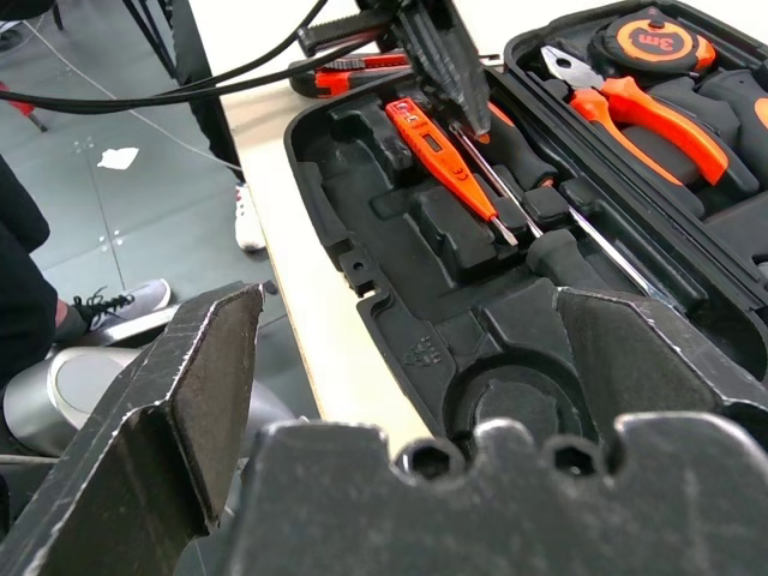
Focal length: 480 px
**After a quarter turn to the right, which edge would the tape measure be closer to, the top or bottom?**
Bottom.

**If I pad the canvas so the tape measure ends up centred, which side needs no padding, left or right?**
Left.

